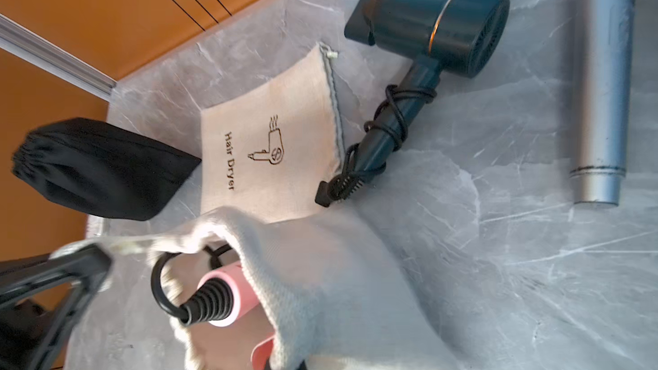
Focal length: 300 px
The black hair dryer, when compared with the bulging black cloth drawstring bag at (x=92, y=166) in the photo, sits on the right.
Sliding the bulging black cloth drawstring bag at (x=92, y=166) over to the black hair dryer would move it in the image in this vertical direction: up.
